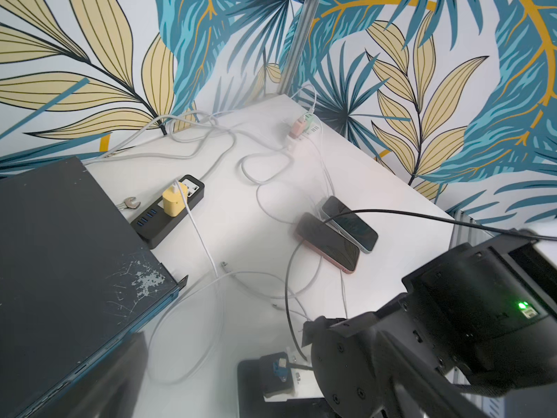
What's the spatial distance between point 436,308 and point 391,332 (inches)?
2.4in

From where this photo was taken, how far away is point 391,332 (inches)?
6.7in

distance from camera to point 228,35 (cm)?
58.0cm

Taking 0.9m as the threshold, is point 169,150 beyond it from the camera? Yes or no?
no

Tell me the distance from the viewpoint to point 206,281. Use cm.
39.5cm

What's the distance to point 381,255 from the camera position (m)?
0.576m

